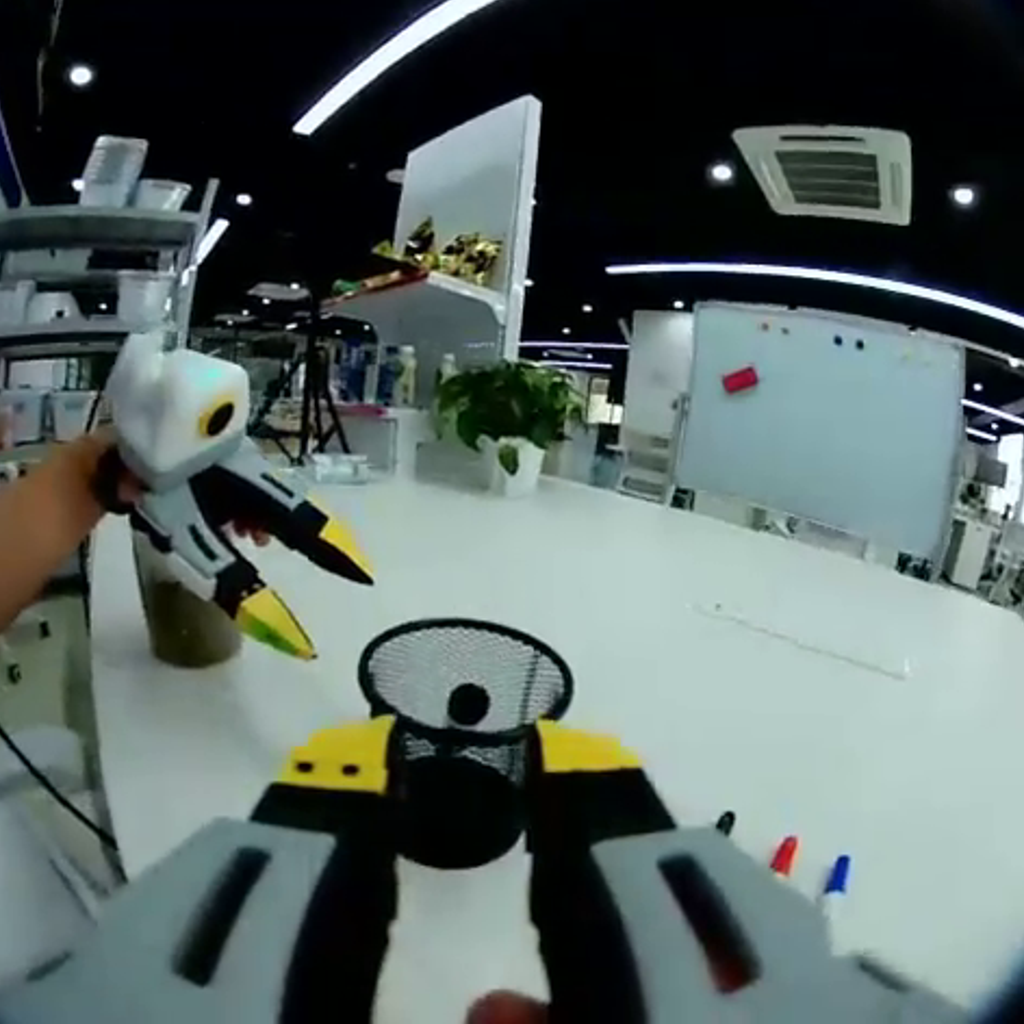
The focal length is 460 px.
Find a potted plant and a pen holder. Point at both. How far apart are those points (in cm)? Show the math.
Potted plant: pixel (506, 406), depth ≈ 96.8 cm
Pen holder: pixel (463, 686), depth ≈ 14.2 cm
Difference across the image ≈ 28.0 cm
Depth difference = 96.8 - 14.2 = 82.6 cm
Straight-line distance = √(difference across the image² + depth difference²) = √(28.0² + 82.6²) = 87.2 cm
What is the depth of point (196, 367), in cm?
20.8
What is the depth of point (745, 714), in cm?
28.7
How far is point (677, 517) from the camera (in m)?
0.976
